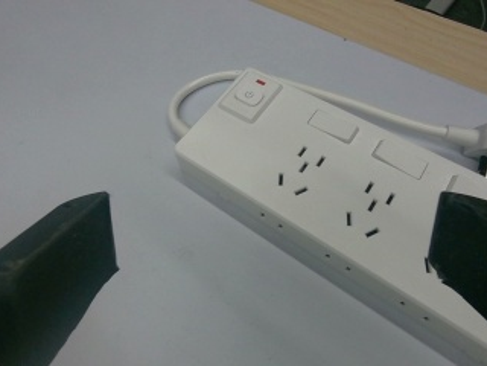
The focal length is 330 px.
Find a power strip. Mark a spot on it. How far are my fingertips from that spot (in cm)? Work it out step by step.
Where the fingertips would meet: pixel (266, 201), depth ≈ 11.2 cm
Power strip: pixel (329, 185), depth ≈ 19.0 cm
Ahead = object depth - fingertip depth = 19.0 - 11.2 = 7.8 cm
Right of the fingertips ≈ 4.3 cm
Down from the fingertips ≈ -0.5 cm
Straight-line distance = √(ahead² + right² + down²) = √(7.8² + 4.3² + (-0.5)²) = 8.9 cm
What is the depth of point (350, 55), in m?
0.27
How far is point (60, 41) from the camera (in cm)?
30.5
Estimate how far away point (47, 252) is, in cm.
6.5
